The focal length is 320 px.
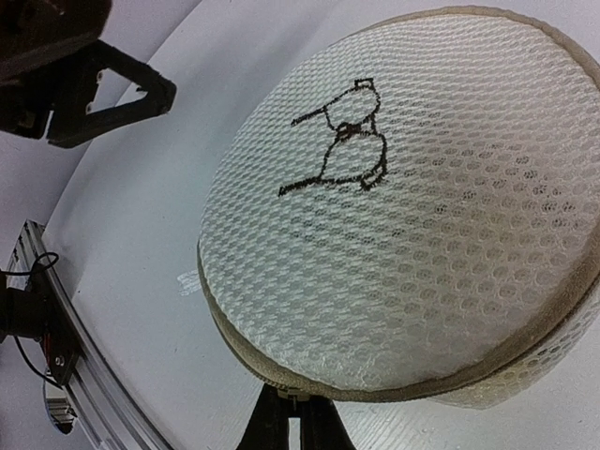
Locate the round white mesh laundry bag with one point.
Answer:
(412, 216)

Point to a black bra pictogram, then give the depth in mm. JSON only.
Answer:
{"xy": [342, 141], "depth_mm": 98}

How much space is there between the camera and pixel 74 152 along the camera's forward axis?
1.493 ft

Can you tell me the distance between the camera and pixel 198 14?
1.520 ft

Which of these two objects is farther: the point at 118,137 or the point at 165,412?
the point at 118,137

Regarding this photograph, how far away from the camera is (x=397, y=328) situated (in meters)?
0.06

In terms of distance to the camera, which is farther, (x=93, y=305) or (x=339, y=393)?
(x=93, y=305)

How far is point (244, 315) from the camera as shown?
83 millimetres

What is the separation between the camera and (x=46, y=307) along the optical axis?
0.33 m

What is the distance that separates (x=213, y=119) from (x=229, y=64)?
8.8 cm

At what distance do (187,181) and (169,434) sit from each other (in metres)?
0.25

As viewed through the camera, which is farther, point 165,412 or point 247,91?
point 247,91

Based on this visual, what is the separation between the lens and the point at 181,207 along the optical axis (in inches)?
12.45

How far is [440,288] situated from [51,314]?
453 mm

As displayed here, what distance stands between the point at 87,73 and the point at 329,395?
19.2 cm

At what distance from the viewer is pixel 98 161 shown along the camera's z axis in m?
0.43

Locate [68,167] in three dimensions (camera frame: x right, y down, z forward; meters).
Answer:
(-0.388, -0.101, 0.459)

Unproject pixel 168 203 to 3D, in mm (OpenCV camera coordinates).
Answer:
(-134, -23, 326)

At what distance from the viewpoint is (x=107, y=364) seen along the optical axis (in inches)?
11.54
